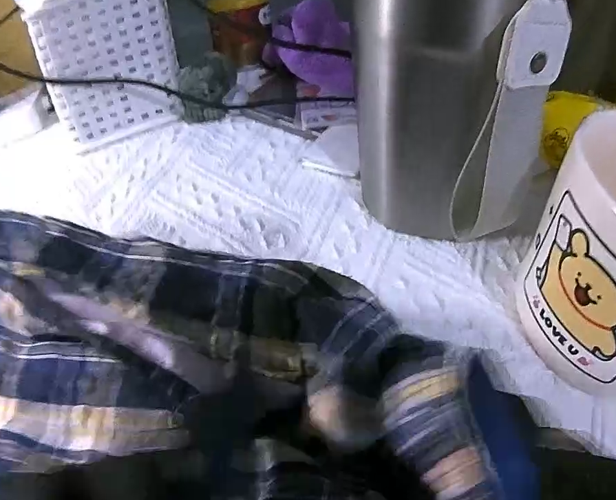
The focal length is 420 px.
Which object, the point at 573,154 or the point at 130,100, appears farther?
the point at 130,100

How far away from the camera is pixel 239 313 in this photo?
124 mm

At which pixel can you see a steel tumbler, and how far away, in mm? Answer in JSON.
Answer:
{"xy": [448, 55], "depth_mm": 126}

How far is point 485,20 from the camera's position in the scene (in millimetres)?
109

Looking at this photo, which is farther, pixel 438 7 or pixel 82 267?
pixel 82 267

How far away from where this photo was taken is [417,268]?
0.186 m

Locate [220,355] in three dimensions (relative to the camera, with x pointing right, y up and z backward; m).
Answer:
(-0.025, -0.029, -0.115)

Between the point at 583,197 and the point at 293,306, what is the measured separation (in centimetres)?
9.6

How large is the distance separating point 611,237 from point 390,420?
82mm

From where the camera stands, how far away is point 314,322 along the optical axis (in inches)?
4.78

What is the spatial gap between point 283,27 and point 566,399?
0.953 feet

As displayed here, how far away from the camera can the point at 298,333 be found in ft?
0.400

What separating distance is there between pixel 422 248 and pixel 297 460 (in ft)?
0.405

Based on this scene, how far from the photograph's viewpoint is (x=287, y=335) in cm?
12.1

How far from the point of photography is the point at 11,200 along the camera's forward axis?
246 millimetres

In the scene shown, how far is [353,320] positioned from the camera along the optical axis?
0.119 meters

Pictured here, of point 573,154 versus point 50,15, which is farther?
point 50,15

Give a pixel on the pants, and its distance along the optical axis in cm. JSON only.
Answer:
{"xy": [21, 344], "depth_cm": 12.9}

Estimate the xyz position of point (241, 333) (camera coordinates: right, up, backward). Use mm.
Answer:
(-19, -24, -120)
